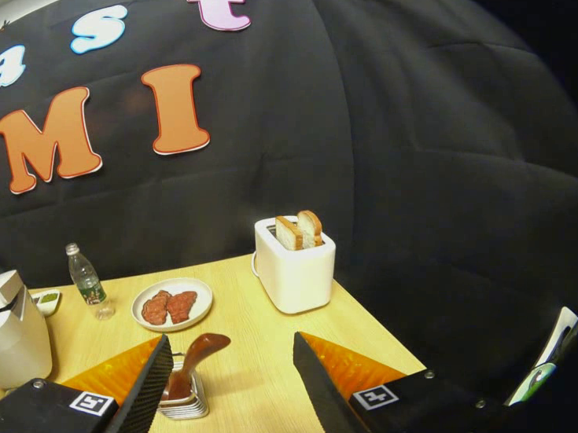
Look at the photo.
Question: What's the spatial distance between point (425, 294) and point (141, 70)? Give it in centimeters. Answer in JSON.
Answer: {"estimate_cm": 109.3}

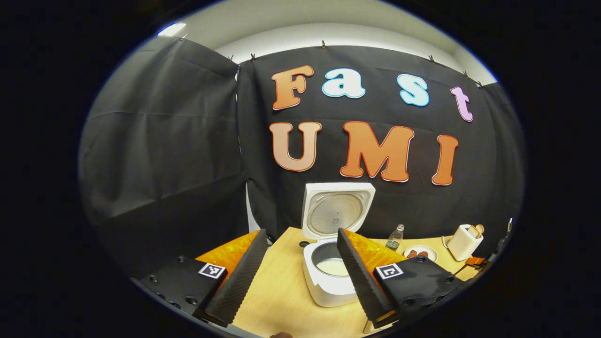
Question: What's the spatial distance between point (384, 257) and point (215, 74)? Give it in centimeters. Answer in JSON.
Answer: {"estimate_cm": 114.1}

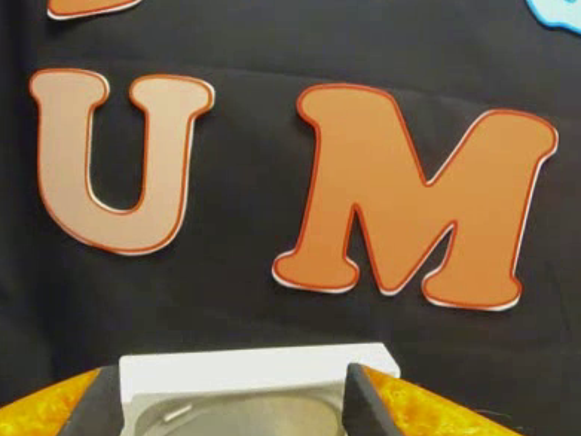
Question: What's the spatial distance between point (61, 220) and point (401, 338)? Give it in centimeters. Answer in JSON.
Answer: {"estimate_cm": 56.5}

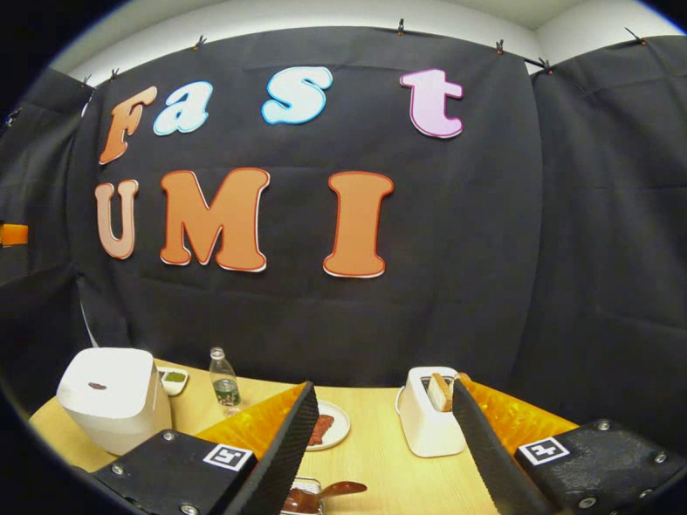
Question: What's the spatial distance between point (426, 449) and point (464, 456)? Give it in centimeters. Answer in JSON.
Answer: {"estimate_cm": 9.7}

